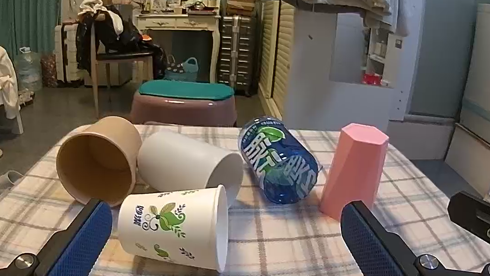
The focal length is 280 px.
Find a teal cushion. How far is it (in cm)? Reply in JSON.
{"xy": [186, 90], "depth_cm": 87.9}
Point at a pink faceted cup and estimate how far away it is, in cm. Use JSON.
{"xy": [354, 171], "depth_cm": 25.7}
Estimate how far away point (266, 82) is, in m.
2.253
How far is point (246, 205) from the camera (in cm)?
30.1
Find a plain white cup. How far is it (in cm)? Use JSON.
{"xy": [187, 166], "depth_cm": 26.1}
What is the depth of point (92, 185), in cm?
29.5
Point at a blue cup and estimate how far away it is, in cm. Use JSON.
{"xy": [277, 163], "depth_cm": 27.9}
